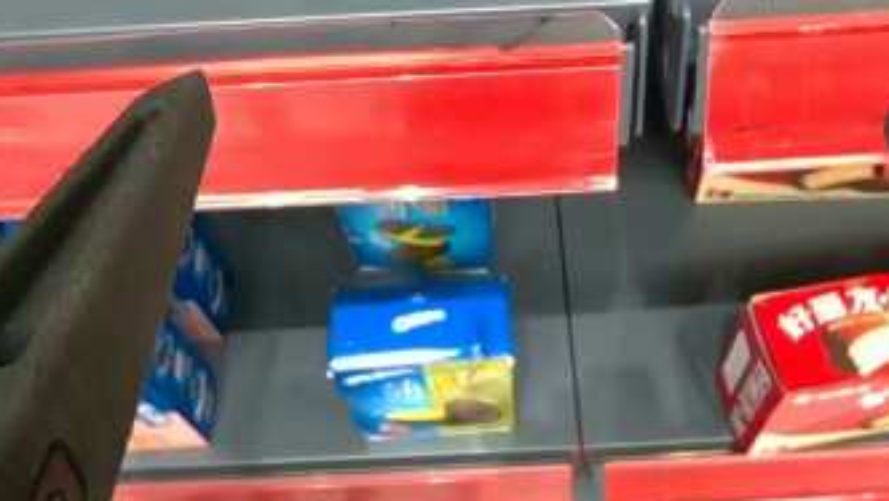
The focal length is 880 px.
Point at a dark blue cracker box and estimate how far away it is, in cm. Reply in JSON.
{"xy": [419, 344], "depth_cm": 45.3}
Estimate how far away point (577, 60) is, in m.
0.204
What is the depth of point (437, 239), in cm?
56.0
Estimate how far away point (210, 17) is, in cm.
21.0
